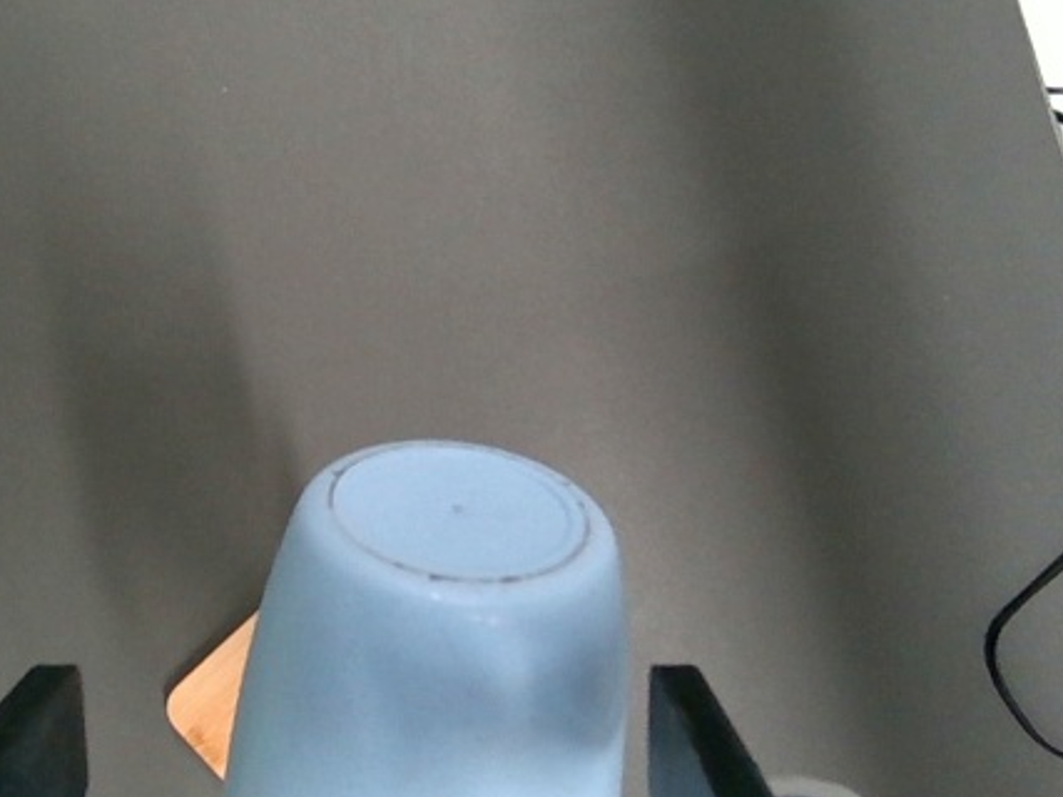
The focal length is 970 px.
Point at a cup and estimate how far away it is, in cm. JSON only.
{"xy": [429, 740], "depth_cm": 14.1}
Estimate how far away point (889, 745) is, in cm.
47.8
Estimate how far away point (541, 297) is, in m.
0.490
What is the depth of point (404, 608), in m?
0.139
